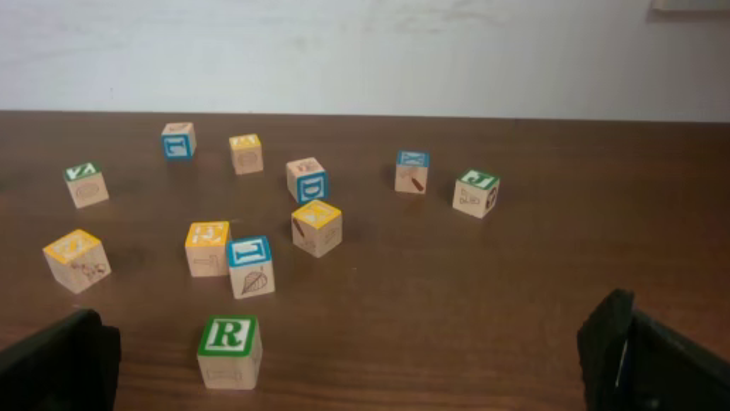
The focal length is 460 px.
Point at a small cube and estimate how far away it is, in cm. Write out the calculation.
Position in the image: (316, 221)
Endpoints: (316, 200), (316, 257)
Size in pixels = 257 - 200 = 57 px
Real size: about 4.7 cm
Distance = focal length * real size / size in pixels = 460 * 4.7 / 57 = 37.9 cm
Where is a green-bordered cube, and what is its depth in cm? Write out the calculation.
Position in the image: (84, 177)
Endpoints: (79, 164), (92, 203)
Size in pixels = sqrt((92 - 79)^2 + (203 - 164)^2) = 41 px
Real size: about 3.9 cm
Distance = focal length * real size / size in pixels = 460 * 3.9 / 41 = 43.8 cm
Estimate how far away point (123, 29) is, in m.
0.59
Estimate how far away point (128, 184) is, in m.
0.47
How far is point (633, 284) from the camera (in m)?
0.34
